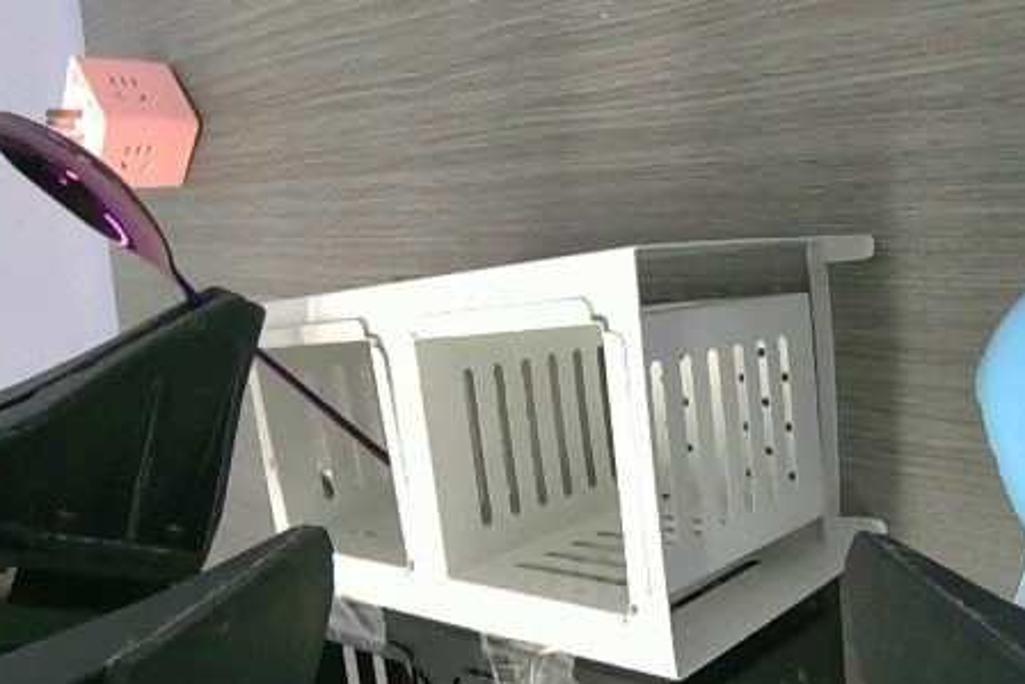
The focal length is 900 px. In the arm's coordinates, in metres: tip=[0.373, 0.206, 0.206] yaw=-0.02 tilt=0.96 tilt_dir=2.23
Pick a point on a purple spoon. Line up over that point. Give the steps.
Purple spoon: pixel (51, 158)
Spot straight below the gripper: (982, 414)
Error right in the picture ≈ -0.178 m
Error up in the picture ≈ 0.074 m
Picture right, in the arm's axes = (cos(yaw), sin(yaw)) = (cos(-0.02), sin(-0.02)) = (1.000, -0.020)
Picture up, in the arm's axes = (-sin(yaw), cos(yaw)) = (0.020, 1.000)
Move = error right · picture right + error up · picture up = -0.178 · (1.000, -0.020) + 0.074 · (0.020, 1.000) = (-0.177, 0.078) m
Goal = tip + move = (0.373, 0.206) + (-0.177, 0.078) = (0.196, 0.284) m
Length of the move = √((-0.177)² + 0.078²) = 0.193 m
Lined up before the move (within 0.02 m)? 0.193 ≥ 0.02, so no
